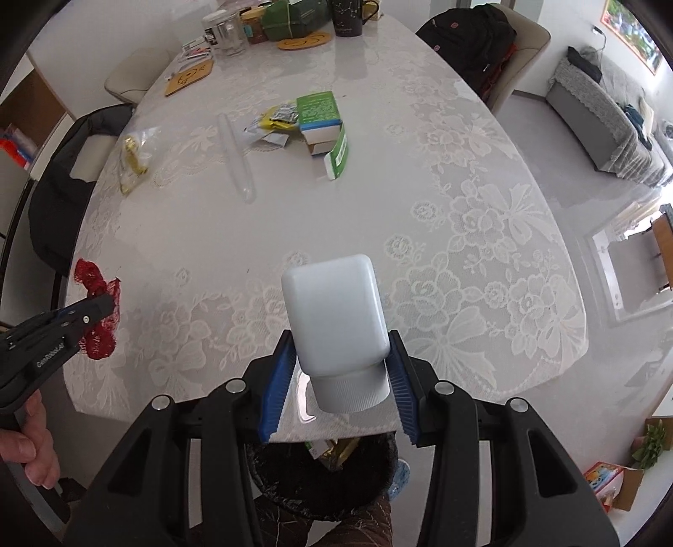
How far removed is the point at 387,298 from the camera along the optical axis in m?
0.23

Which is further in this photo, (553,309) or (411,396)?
(553,309)

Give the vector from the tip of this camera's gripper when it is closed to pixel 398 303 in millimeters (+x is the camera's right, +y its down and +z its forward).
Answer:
(50, -10, 102)

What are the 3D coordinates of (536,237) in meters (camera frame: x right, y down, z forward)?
(0.229, -0.043, 0.241)

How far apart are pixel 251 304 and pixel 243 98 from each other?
376mm

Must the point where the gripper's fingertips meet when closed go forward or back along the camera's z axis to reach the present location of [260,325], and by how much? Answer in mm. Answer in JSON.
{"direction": "forward", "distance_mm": 104}

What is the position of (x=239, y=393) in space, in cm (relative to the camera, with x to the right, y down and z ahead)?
(-3.2, 3.7, 7.0)

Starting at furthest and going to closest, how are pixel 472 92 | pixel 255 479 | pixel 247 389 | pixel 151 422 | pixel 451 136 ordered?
pixel 255 479 → pixel 472 92 → pixel 451 136 → pixel 247 389 → pixel 151 422

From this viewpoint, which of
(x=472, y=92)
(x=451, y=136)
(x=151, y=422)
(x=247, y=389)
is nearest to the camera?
(x=151, y=422)

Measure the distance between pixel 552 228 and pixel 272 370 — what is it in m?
0.34

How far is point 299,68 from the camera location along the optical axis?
0.38m

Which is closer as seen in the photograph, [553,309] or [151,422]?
[151,422]

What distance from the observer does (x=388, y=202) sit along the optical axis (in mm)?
266

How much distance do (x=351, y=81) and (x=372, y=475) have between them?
2.411 ft

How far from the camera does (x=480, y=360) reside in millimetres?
208

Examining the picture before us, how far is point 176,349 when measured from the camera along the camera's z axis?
0.23 metres

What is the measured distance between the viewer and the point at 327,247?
25.5cm

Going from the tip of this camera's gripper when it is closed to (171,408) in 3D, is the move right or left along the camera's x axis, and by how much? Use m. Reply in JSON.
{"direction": "left", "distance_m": 0.053}

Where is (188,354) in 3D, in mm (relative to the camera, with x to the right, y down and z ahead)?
(-161, 83, 228)

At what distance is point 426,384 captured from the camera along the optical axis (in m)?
0.08

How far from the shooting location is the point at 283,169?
0.958 feet

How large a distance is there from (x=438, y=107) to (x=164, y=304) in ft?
1.51

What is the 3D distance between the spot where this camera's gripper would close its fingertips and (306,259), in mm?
138

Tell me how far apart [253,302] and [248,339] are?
0.04 m

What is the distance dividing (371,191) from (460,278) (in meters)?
0.13

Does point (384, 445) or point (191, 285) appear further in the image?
point (384, 445)

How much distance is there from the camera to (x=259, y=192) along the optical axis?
28.4cm
